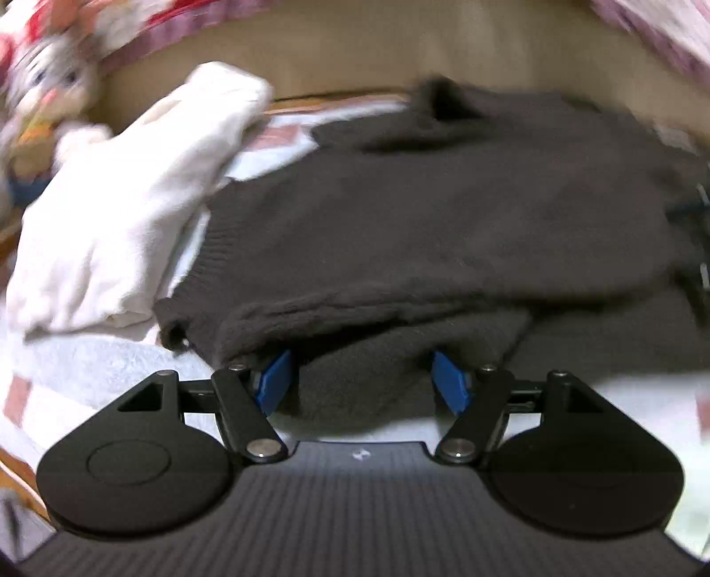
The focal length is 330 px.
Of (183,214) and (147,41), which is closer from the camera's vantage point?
(183,214)

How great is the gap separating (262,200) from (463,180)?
6.79 inches

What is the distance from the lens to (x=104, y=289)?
21.1cm

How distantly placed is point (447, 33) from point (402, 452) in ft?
1.653

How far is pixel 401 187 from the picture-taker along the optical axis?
26.7cm

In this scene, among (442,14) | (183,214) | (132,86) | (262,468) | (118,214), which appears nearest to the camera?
(262,468)

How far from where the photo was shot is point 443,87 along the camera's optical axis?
1.012ft

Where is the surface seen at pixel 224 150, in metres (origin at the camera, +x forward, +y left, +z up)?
(0.352, 0.158, 0.153)

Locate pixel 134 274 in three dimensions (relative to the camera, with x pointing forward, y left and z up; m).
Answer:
(0.221, 0.177, 0.004)

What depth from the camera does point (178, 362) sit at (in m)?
0.207

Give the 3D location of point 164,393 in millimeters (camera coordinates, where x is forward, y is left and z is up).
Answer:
(79, 54, -32)

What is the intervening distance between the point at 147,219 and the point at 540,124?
414mm

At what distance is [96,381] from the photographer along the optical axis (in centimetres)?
20.0

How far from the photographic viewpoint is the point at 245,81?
376 mm

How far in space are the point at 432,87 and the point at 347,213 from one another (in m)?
0.184

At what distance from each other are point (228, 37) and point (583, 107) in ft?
1.859

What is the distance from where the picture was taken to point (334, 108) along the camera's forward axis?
424mm

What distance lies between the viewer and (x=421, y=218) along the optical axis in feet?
0.785

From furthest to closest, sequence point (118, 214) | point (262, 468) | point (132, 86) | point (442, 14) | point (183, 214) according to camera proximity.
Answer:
point (132, 86) > point (442, 14) > point (183, 214) > point (118, 214) > point (262, 468)

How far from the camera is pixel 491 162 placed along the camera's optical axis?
0.273 meters

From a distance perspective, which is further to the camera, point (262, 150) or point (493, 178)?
point (262, 150)

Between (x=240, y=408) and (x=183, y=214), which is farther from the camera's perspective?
(x=183, y=214)

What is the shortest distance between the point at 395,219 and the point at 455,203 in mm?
49
